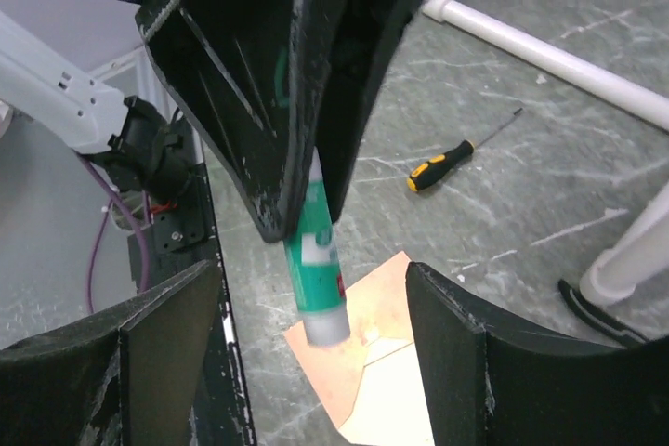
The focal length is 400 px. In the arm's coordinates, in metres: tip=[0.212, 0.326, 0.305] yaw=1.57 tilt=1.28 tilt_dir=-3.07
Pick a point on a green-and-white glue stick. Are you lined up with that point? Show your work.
Green-and-white glue stick: at (310, 248)
Going straight down, the gripper lands at: (312, 271)
Gap right in the picture ~ 0.002 m
Gap up in the picture ~ 0.006 m
Picture right, in the arm's axes = (cos(yaw), sin(yaw)) = (cos(1.57), sin(1.57)) = (0.001, 1.000)
Picture up, in the arm's axes = (-sin(yaw), cos(yaw)) = (-1.000, 0.001)
Move = gap right * picture right + gap up * picture up = 0.002 * (0.001, 1.000) + 0.006 * (-1.000, 0.001) = (-0.006, 0.002) m
Target = tip + move = (0.212, 0.326) + (-0.006, 0.002) = (0.206, 0.328) m
Length of the move = sqrt((-0.006)**2 + 0.002**2) = 0.006 m
Lined up (within 0.02 m)? 0.006 < 0.02, so yes
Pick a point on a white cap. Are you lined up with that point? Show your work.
White cap: at (327, 325)
Going straight down, the gripper lands at: (312, 271)
Gap right in the picture ~ 0.003 m
Gap up in the picture ~ -0.018 m
Picture right, in the arm's axes = (cos(yaw), sin(yaw)) = (cos(1.57), sin(1.57)) = (0.001, 1.000)
Picture up, in the arm's axes = (-sin(yaw), cos(yaw)) = (-1.000, 0.001)
Move = gap right * picture right + gap up * picture up = 0.003 * (0.001, 1.000) + (-0.018) * (-1.000, 0.001) = (0.018, 0.003) m
Target = tip + move = (0.212, 0.326) + (0.018, 0.003) = (0.230, 0.329) m
Length of the move = sqrt(0.018**2 + 0.003**2) = 0.018 m
Lined up (within 0.02 m)? 0.018 < 0.02, so yes
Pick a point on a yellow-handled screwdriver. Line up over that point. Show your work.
Yellow-handled screwdriver: at (428, 174)
Going straight down, the gripper lands at: (312, 271)
Gap right in the picture ~ 0.050 m
Gap up in the picture ~ 0.181 m
Picture right, in the arm's axes = (cos(yaw), sin(yaw)) = (cos(1.57), sin(1.57)) = (0.001, 1.000)
Picture up, in the arm's axes = (-sin(yaw), cos(yaw)) = (-1.000, 0.001)
Move = gap right * picture right + gap up * picture up = 0.050 * (0.001, 1.000) + 0.181 * (-1.000, 0.001) = (-0.181, 0.050) m
Target = tip + move = (0.212, 0.326) + (-0.181, 0.050) = (0.031, 0.376) m
Length of the move = sqrt((-0.181)**2 + 0.050**2) = 0.188 m
Lined up already (within 0.02 m)? 0.188 >= 0.02, so no
